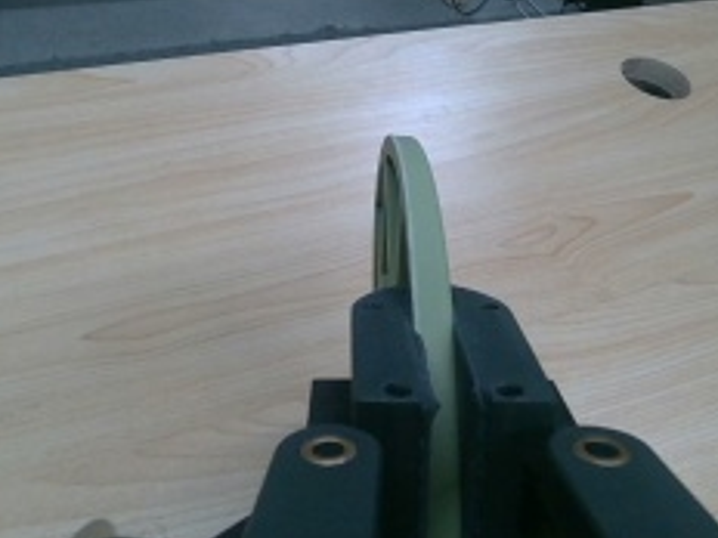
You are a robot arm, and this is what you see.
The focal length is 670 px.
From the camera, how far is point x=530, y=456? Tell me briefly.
The depth is 7.8 centimeters.
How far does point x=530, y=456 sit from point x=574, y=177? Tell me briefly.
Estimated: 32.2 centimeters.
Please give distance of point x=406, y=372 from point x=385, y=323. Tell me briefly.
Approximately 1.7 centimeters.
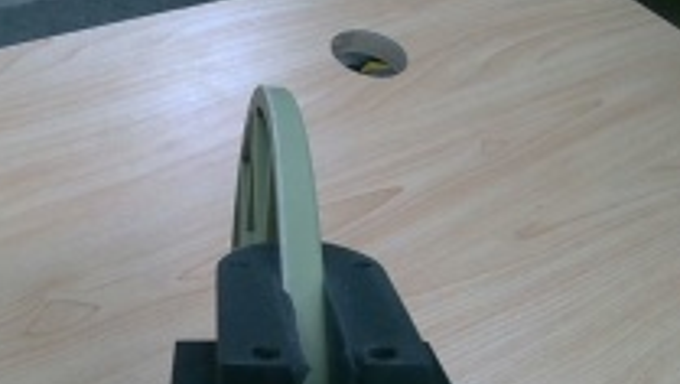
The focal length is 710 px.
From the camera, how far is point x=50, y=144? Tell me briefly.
The depth is 34.1 centimeters.
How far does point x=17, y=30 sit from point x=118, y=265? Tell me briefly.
Estimated: 125.0 centimeters.
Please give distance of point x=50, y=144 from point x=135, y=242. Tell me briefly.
Approximately 7.7 centimeters.
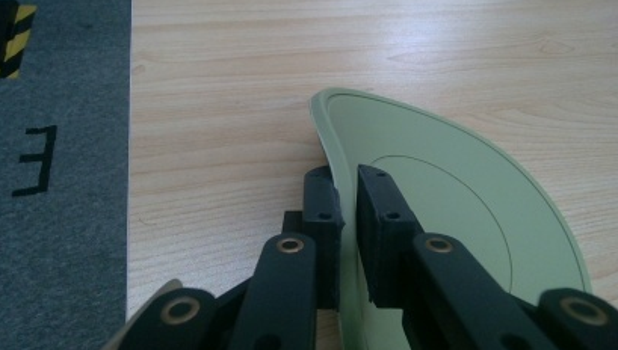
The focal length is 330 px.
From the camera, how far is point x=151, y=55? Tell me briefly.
The depth is 19.9 centimeters.
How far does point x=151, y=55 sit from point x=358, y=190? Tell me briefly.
Estimated: 16.8 centimeters.
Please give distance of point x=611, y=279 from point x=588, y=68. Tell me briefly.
Approximately 16.6 centimeters.
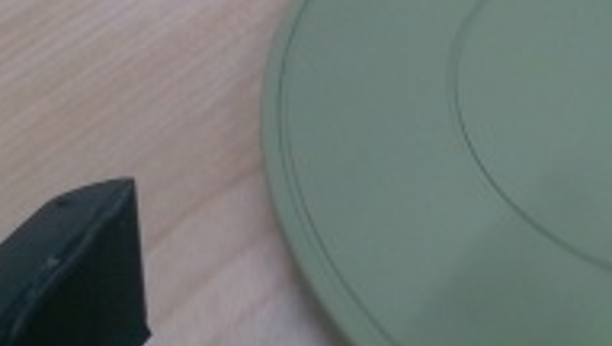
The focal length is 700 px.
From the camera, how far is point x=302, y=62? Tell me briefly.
The depth is 15.2 centimeters.
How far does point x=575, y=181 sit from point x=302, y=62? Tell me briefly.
Estimated: 6.2 centimeters.
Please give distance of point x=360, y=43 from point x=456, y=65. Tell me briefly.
Approximately 2.2 centimeters.
